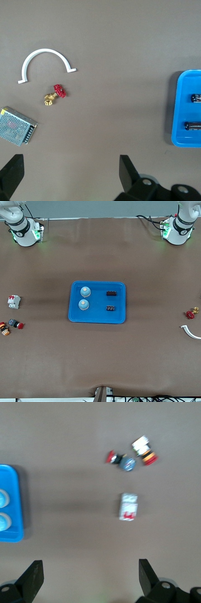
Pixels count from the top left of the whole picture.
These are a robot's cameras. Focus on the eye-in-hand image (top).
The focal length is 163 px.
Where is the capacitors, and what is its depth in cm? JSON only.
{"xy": [200, 98], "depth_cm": 52.2}
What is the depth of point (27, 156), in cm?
62.6
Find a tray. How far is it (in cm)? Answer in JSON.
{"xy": [185, 138], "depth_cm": 57.5}
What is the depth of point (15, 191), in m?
0.661
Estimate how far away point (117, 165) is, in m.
0.616
